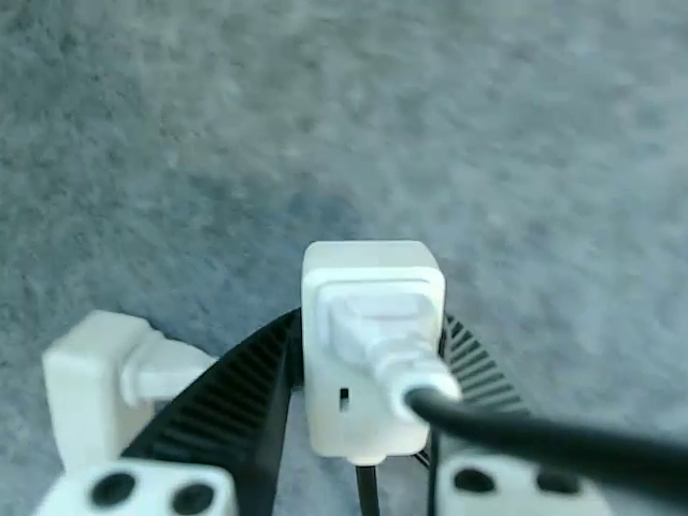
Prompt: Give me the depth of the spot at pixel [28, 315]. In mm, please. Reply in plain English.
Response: The range from the camera to the spot at pixel [28, 315] is 179 millimeters.

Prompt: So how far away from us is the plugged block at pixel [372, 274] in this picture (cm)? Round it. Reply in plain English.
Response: The distance from the camera to the plugged block at pixel [372, 274] is 11 centimeters.

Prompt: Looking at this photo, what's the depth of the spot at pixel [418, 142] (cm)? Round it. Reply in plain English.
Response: The spot at pixel [418, 142] lies at roughly 14 centimeters from the camera.

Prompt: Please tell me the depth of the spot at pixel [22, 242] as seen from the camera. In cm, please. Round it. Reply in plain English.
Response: The spot at pixel [22, 242] has a depth from the camera of 17 centimeters.

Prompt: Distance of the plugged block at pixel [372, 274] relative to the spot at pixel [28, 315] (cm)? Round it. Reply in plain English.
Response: The actual distance between the spot at pixel [28, 315] and the plugged block at pixel [372, 274] is close to 14 centimeters.

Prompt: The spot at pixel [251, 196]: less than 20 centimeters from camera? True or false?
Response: true

